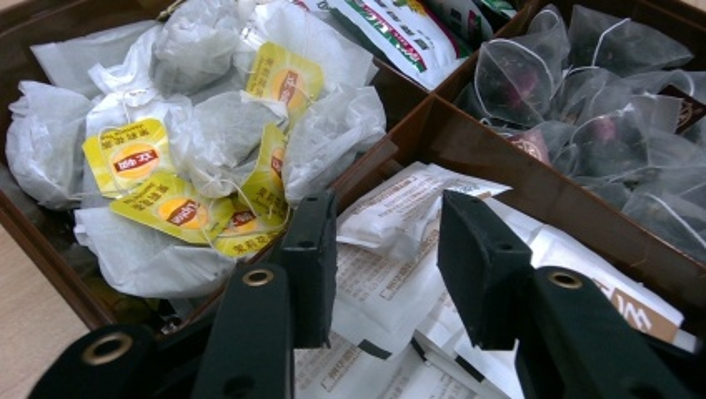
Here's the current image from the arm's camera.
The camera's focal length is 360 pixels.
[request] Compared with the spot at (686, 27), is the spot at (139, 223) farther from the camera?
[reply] Nope
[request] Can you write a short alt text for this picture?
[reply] A robot gripper hovers over a brown divided box filled with tea bags and paper packets.
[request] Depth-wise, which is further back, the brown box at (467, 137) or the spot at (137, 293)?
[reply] The brown box at (467, 137)
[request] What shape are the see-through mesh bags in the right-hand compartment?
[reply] They are roughly pyramid-shaped.
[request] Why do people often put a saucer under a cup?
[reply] A saucer catches drips and spills and gives you a place to rest a spoon.
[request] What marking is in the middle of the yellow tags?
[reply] A red logo with white lettering
